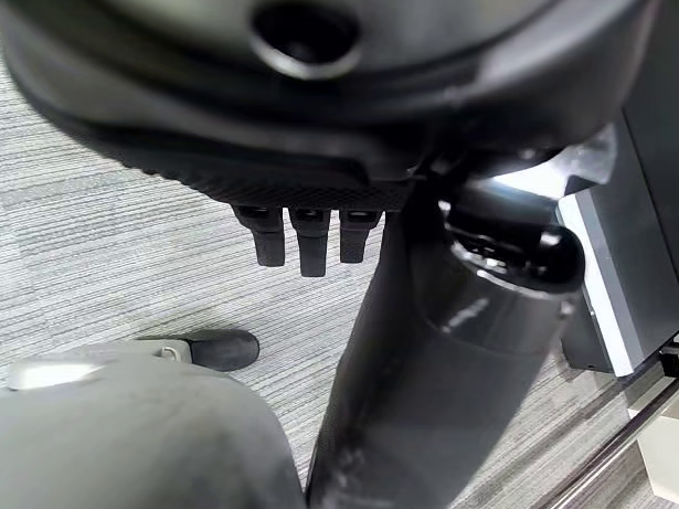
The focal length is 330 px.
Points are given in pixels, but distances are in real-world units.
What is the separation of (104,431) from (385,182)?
16.7 centimetres

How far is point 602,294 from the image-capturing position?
2.248 feet

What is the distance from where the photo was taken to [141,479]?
0.130 meters

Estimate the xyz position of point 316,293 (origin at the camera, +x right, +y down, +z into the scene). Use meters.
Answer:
(-0.045, 0.077, 0.656)

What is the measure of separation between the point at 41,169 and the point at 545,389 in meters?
1.102

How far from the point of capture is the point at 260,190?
0.247ft

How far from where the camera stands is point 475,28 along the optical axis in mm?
44

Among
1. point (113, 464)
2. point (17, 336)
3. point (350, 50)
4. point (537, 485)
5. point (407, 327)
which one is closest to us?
point (350, 50)

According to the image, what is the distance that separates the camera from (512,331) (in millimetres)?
61

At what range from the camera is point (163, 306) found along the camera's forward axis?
1.887 feet

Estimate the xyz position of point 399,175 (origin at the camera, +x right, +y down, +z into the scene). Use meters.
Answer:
(0.011, -0.015, 0.064)

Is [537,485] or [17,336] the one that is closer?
[17,336]

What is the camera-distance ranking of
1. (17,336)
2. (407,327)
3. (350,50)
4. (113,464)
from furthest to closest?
(17,336), (113,464), (407,327), (350,50)

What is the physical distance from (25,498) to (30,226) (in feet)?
1.865

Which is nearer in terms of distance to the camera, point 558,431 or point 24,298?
point 24,298

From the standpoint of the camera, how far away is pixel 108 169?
579mm

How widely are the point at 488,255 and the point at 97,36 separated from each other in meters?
0.070

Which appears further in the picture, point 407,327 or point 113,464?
point 113,464

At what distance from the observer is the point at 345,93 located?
0.051 metres

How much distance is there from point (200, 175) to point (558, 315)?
7.2cm

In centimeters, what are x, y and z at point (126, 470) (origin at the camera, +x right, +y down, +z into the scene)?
(-8.4, 8.6, 13.2)

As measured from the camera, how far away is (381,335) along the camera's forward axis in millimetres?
78

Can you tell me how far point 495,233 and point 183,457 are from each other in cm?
15.1
